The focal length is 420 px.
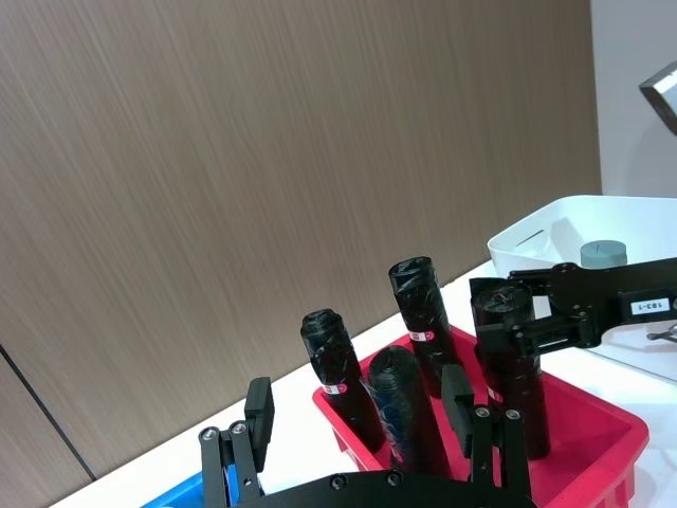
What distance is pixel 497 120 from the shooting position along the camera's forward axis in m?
0.704

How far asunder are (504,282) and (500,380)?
0.266 feet

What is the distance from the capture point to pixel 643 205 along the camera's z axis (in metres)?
0.529

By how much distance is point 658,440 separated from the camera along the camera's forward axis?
1.173 feet

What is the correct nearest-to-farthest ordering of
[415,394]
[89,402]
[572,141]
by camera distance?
[415,394], [89,402], [572,141]

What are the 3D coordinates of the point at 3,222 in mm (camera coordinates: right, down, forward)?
(-353, -26, 432)

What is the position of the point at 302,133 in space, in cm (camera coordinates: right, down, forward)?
(-5.2, -15.2, 55.7)

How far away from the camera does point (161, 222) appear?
50.0 cm

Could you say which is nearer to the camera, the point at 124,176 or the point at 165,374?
the point at 124,176

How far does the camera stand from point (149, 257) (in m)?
0.501

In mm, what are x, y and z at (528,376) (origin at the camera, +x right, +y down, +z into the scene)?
(154, 105, 339)

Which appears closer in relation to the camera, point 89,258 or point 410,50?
point 89,258

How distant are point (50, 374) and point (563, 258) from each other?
69.7 cm

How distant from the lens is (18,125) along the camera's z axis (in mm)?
423

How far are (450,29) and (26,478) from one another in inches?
32.19

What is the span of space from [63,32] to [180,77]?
0.116 meters

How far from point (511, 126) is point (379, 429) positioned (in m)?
0.557

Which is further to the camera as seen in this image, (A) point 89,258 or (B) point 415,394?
(A) point 89,258

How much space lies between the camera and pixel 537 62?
0.721m

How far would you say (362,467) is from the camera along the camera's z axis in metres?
0.383

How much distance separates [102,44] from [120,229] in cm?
19.9

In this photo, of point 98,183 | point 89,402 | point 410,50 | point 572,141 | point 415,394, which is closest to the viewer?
point 415,394

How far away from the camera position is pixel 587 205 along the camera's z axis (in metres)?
0.595
